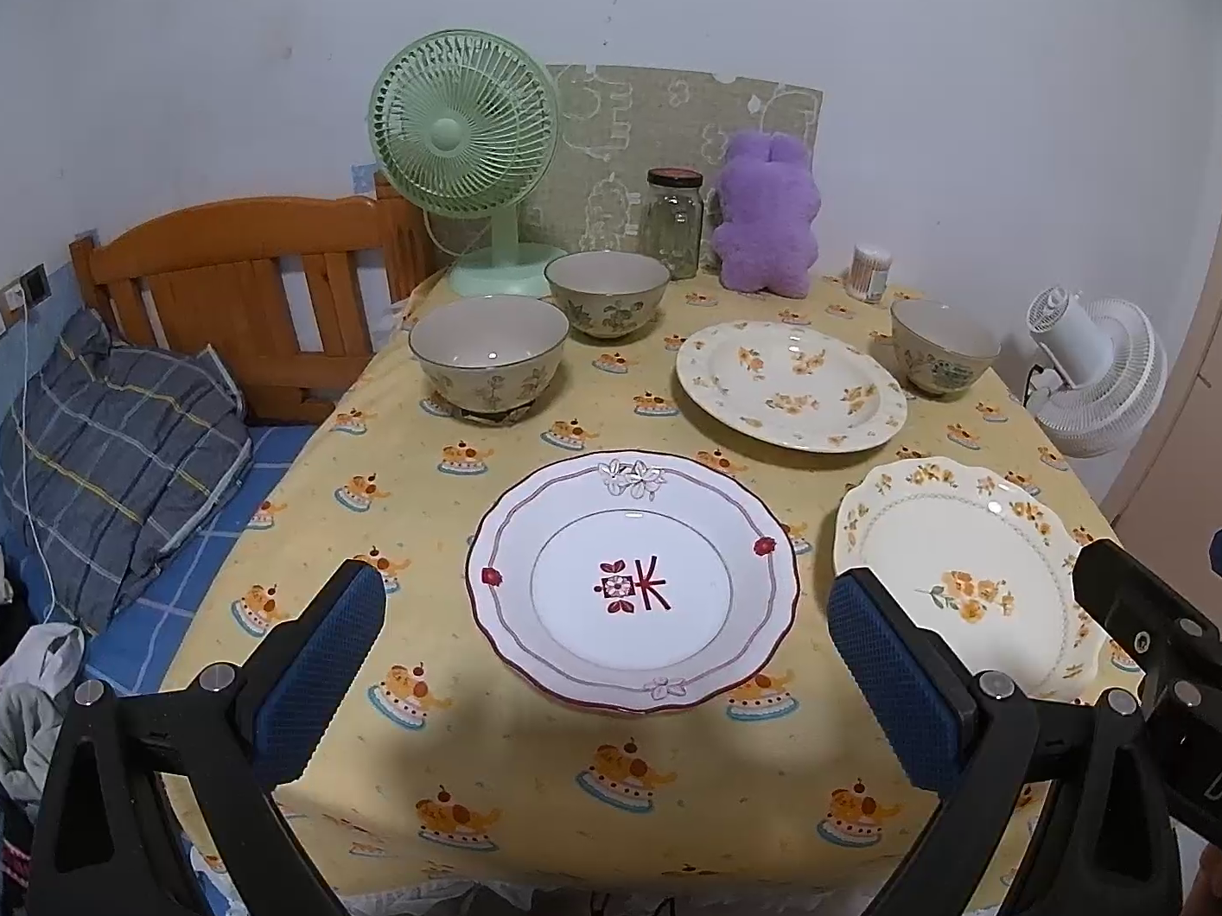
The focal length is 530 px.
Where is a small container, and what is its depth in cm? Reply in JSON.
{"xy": [673, 215], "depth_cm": 62.8}
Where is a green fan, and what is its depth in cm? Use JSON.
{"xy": [461, 110], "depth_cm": 44.9}
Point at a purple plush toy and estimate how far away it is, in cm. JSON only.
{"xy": [769, 196], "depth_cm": 60.6}
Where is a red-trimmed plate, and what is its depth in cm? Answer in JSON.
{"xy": [634, 582], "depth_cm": 29.3}
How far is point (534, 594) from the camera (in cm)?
28.1
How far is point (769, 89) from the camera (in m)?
0.604
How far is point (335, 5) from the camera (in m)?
0.534
